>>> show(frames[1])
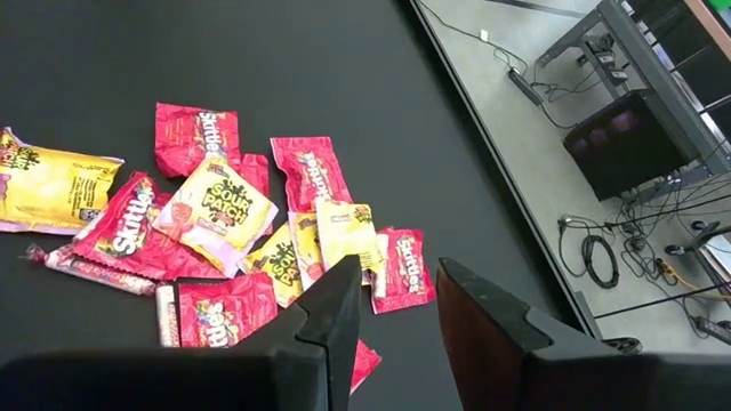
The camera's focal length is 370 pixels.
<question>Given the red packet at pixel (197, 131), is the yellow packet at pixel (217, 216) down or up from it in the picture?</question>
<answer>Down</answer>
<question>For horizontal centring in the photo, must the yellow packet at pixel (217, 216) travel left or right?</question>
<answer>Right</answer>
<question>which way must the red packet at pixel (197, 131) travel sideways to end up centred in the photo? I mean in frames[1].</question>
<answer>Right</answer>
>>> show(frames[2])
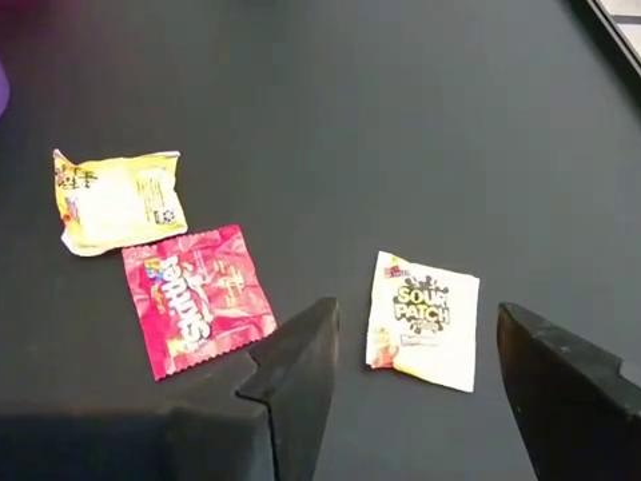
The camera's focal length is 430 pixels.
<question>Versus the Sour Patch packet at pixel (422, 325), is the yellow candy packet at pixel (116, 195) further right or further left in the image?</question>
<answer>Left</answer>
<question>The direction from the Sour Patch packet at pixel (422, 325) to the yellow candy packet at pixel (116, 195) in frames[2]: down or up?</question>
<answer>Up</answer>
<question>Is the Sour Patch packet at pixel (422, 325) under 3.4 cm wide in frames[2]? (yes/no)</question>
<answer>No</answer>
